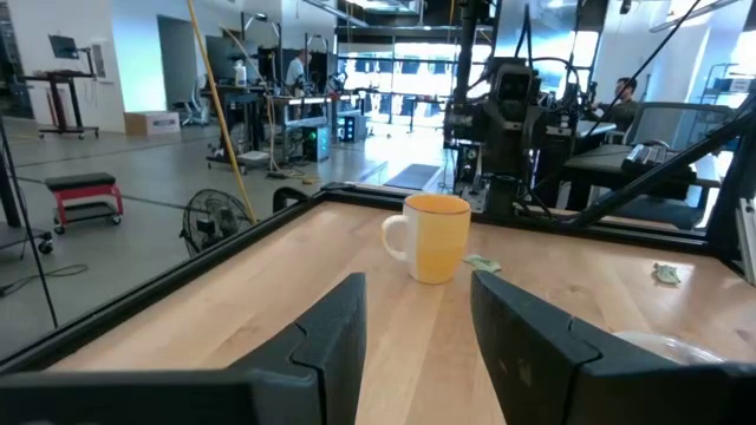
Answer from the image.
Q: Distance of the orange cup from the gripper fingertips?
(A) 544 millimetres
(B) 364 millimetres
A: B
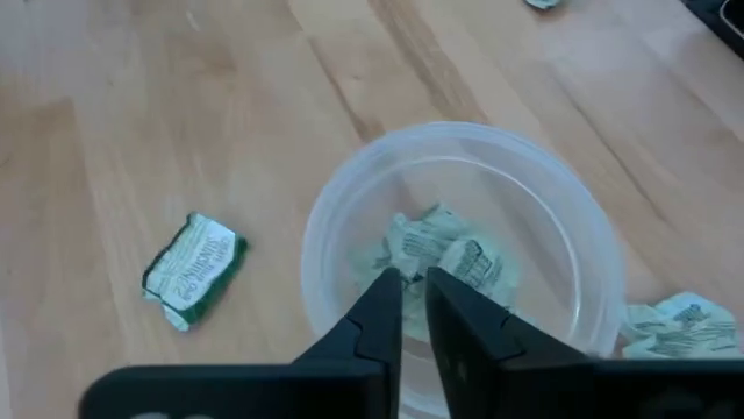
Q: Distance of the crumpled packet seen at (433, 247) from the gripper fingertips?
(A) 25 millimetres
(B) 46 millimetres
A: B
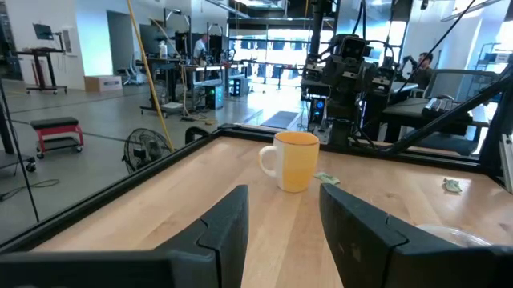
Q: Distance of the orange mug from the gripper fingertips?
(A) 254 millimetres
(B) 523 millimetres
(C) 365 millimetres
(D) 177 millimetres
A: C
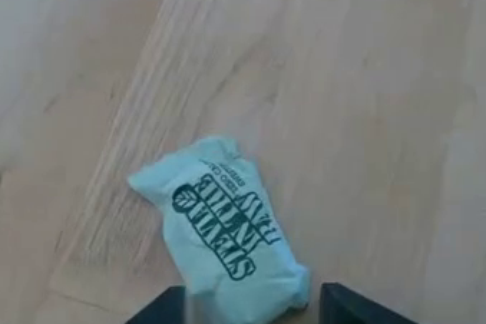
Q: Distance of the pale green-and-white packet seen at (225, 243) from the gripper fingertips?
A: 15 millimetres
